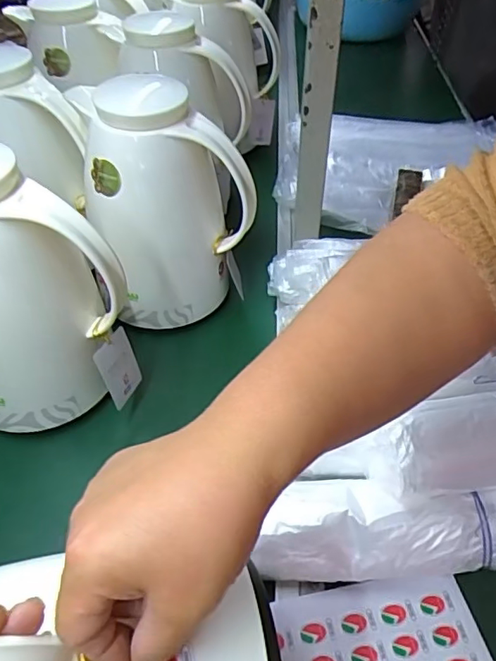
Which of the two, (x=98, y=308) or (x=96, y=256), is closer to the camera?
(x=96, y=256)

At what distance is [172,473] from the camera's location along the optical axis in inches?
8.68

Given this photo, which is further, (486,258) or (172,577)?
(486,258)

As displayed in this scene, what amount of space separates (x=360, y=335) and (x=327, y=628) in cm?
27.4

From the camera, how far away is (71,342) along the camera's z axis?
0.504 metres

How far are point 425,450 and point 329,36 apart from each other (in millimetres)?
382

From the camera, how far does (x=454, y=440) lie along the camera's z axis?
0.415 metres

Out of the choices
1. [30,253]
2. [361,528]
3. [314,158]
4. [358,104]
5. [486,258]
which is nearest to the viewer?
[486,258]

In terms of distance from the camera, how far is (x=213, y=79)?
701 mm

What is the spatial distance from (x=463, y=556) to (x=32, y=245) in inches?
17.24

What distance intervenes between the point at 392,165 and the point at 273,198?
24.0 cm

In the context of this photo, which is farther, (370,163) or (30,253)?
(370,163)

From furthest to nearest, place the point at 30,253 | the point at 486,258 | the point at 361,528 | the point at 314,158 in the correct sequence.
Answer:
the point at 314,158
the point at 30,253
the point at 361,528
the point at 486,258

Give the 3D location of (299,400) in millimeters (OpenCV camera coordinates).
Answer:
(23, 31, 230)

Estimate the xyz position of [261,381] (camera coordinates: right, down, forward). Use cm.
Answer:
(0.6, 2.3, 23.8)

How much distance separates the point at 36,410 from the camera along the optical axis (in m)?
0.498

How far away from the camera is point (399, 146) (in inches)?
37.21

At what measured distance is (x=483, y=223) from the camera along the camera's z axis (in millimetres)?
277

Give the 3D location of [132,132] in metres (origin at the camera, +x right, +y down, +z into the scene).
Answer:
(-0.106, -0.182, 0.479)

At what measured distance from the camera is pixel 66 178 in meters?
0.632

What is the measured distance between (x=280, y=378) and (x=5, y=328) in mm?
342

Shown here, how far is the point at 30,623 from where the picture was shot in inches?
8.58

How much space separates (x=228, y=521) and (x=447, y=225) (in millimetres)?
187
